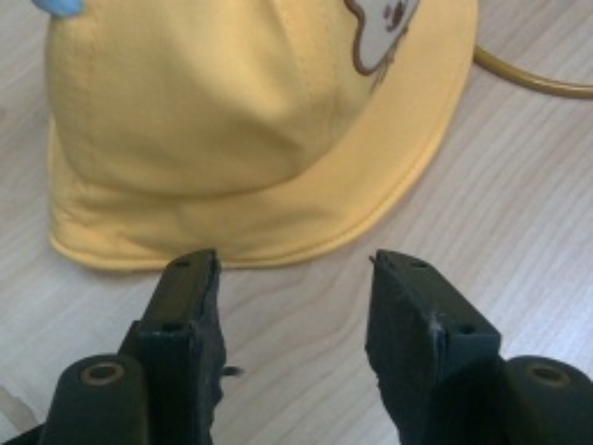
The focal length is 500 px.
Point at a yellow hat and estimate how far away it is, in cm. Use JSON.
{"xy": [254, 111], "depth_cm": 14.8}
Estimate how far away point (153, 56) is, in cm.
13.8
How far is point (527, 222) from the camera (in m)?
0.21
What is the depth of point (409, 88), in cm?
20.8
